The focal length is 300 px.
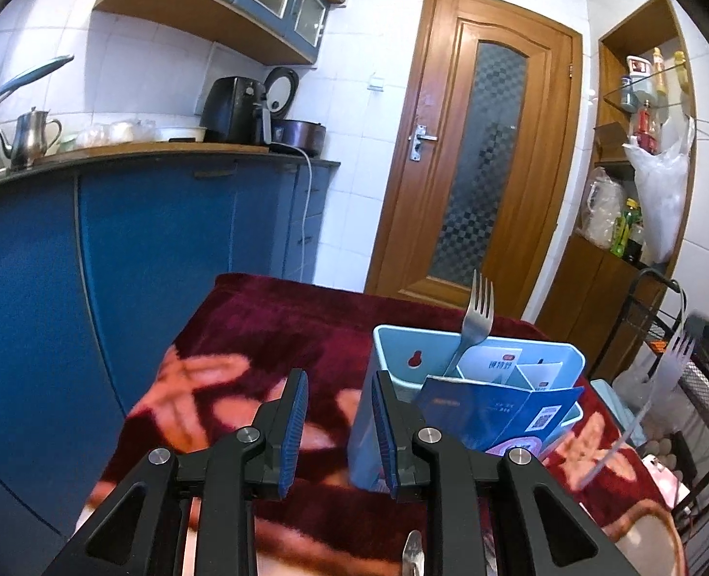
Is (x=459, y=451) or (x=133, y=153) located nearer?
(x=459, y=451)

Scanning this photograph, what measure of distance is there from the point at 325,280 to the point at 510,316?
1.024m

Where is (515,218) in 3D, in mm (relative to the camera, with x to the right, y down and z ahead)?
(778, -342, 1272)

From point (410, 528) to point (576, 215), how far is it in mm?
1460

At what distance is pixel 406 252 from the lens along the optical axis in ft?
4.788

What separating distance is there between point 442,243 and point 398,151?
0.494 meters

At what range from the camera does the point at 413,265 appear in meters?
1.475

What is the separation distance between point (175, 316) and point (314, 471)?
0.611 meters

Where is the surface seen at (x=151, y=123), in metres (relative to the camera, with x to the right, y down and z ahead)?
(-0.625, -0.527, 0.670)

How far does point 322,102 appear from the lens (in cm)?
130.9

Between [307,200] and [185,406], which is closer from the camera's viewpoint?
[185,406]

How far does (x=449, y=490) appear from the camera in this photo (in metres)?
0.053

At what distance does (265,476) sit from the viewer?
6.1cm

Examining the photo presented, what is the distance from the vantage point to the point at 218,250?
758 millimetres

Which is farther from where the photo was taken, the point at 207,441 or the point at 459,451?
the point at 207,441

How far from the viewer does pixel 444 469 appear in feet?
0.198

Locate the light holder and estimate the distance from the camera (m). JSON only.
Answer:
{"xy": [398, 361], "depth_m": 0.204}

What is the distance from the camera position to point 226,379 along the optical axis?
249 mm
